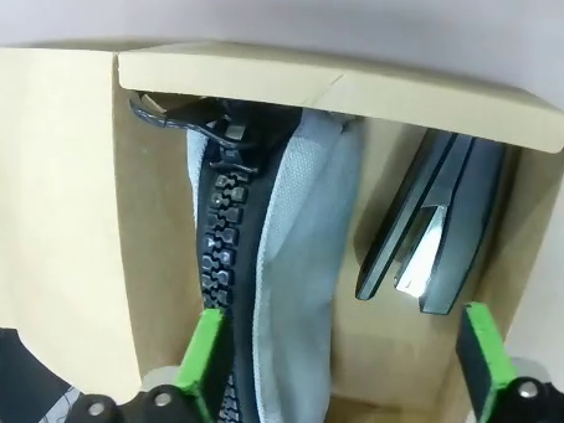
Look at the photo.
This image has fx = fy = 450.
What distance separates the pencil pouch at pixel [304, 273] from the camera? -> About 212 mm
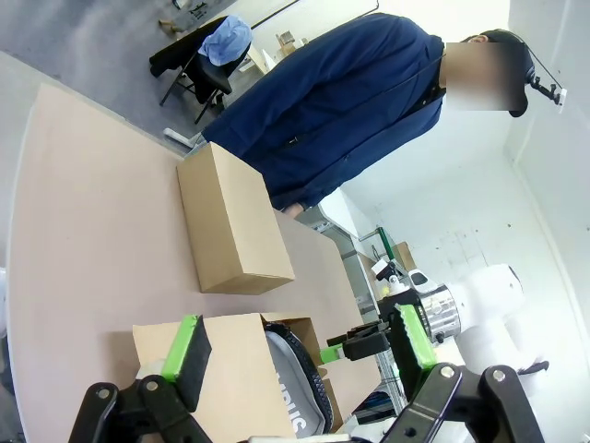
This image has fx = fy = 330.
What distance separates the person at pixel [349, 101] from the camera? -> About 765 mm
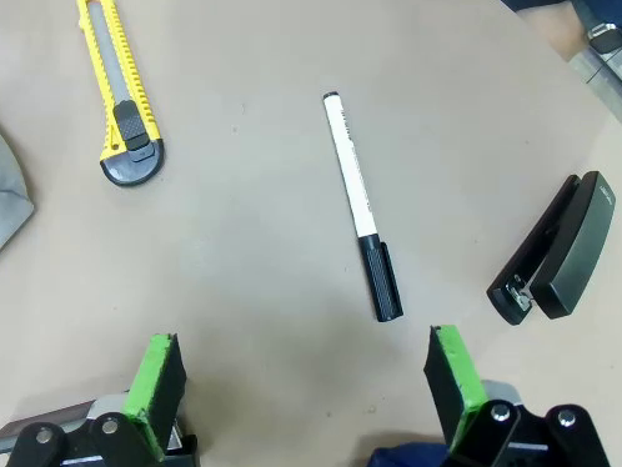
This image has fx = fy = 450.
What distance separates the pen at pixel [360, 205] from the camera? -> About 264 mm
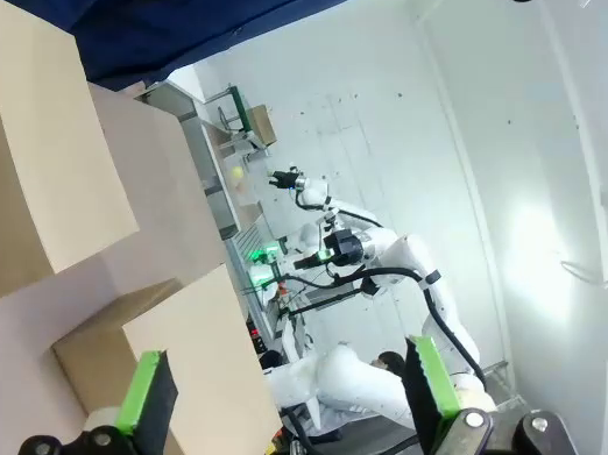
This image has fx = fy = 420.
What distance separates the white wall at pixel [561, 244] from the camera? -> About 2365 mm
